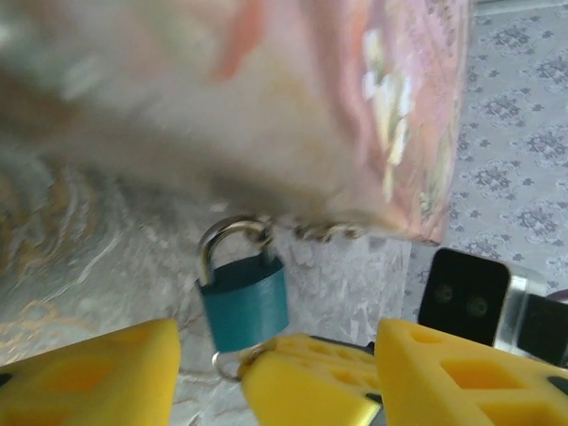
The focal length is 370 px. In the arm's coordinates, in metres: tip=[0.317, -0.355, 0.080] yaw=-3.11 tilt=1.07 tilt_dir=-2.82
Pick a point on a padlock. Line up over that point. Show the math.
Padlock: at (244, 300)
Where the gripper would land: (206, 317)
Offset right in the picture ~ 0.007 m
Offset up in the picture ~ 0.004 m
Picture right, in the arm's axes = (cos(yaw), sin(yaw)) = (cos(-3.11), sin(-3.11)) = (-1.000, -0.032)
Picture up, in the arm's axes = (-sin(yaw), cos(yaw)) = (0.032, -1.000)
Move = offset right * picture right + offset up * picture up = 0.007 * (-1.000, -0.032) + 0.004 * (0.032, -1.000) = (-0.007, -0.004) m
Goal = tip + move = (0.317, -0.355) + (-0.007, -0.004) = (0.310, -0.359) m
Length of the move = sqrt((-0.007)**2 + (-0.004)**2) = 0.008 m
Lined up before moving (within 0.02 m)? 0.008 < 0.02, so yes
